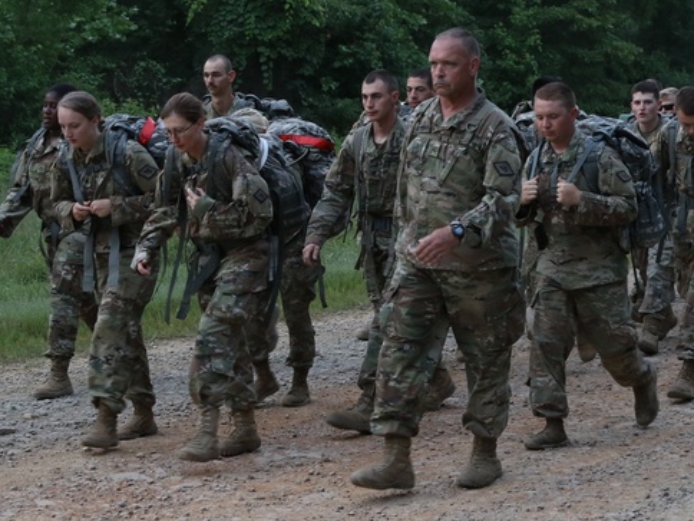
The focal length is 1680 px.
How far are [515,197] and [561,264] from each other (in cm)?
155

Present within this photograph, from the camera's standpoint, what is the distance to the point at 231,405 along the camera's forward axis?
365 inches

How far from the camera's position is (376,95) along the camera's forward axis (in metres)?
10.5

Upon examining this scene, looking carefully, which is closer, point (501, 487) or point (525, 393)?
point (501, 487)

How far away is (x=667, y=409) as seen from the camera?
10.5 m

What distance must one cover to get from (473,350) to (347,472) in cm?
119

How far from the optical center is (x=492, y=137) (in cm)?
800

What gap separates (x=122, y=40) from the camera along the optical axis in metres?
31.2

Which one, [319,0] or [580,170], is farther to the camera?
[319,0]

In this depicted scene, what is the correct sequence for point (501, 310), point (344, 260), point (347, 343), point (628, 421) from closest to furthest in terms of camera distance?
1. point (501, 310)
2. point (628, 421)
3. point (347, 343)
4. point (344, 260)

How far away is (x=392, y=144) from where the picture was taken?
1058 cm

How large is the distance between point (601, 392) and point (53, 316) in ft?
12.3

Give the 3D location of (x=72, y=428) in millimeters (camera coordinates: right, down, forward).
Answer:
(-1702, 1040, 10455)

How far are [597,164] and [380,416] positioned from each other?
2.14 meters

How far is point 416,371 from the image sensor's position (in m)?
8.15

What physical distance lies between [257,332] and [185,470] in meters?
1.70

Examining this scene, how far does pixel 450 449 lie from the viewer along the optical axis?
9461 millimetres

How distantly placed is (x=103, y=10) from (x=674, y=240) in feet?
63.6

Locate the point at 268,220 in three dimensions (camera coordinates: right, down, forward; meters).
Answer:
(-0.43, -0.22, 9.17)

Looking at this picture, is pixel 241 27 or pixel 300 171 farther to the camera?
pixel 241 27

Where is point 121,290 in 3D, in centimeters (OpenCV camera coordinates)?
(-131, 17, 976)

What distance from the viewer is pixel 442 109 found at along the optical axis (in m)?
8.19

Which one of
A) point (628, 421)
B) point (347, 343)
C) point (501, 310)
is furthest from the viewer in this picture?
point (347, 343)
